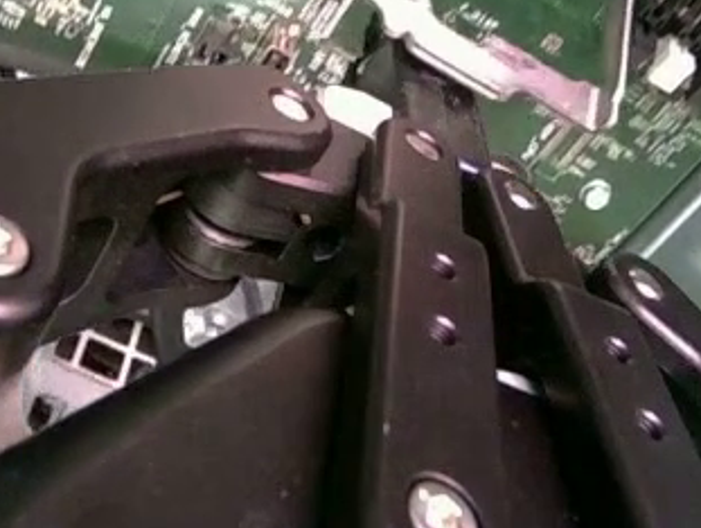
Where along the depth axis is the point at [460, 359], counting from the camera? A rough figure will do.
9 centimeters.
whats closer to the camera the point at [222, 138] or the point at [377, 39]
The point at [222, 138].
Compare the depth of the point at [143, 276] and the point at [440, 380]; which is closer to the camera?
The point at [440, 380].
